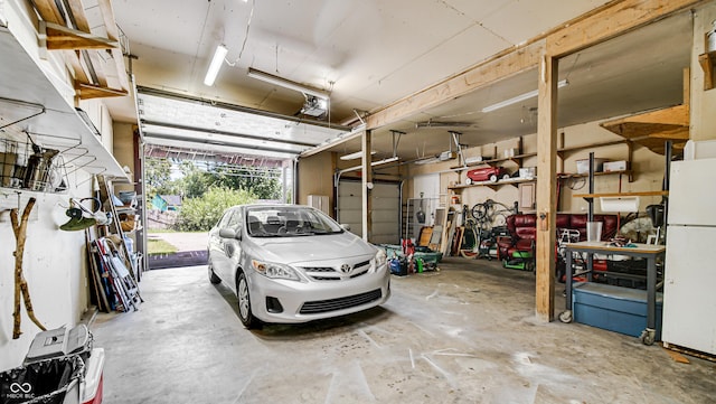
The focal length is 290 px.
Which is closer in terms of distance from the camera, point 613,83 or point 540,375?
point 540,375

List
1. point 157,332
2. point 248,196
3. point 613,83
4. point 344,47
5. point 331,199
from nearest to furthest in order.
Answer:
point 157,332, point 344,47, point 613,83, point 331,199, point 248,196

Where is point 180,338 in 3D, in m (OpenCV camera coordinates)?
(-1.67, 1.29, 2.71)

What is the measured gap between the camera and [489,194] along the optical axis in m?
8.05

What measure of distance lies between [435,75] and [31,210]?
435cm

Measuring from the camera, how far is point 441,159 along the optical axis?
285 inches

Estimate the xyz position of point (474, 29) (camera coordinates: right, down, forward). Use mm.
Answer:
(1244, -1833, 3051)

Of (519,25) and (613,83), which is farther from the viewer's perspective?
(613,83)

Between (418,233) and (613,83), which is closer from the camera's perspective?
(613,83)

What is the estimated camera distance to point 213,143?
6754mm

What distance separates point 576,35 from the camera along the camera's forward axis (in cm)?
285

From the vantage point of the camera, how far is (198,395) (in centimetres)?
185

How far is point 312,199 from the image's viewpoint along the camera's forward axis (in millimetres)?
8219

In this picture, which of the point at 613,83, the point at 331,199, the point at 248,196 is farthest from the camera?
the point at 248,196

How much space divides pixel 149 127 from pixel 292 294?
4.73m

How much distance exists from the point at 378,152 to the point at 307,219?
601cm

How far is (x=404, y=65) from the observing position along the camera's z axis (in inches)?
151

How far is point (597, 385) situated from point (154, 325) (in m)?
3.93

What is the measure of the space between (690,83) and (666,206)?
146cm

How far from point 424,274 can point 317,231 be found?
103 inches

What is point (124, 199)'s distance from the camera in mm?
5219

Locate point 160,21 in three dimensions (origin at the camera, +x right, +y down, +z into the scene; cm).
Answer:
(-199, -182, 289)

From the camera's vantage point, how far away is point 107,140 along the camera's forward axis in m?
5.08
